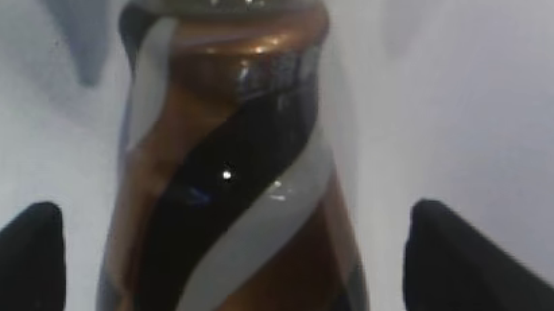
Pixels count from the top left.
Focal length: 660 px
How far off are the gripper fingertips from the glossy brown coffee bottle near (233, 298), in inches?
0.4
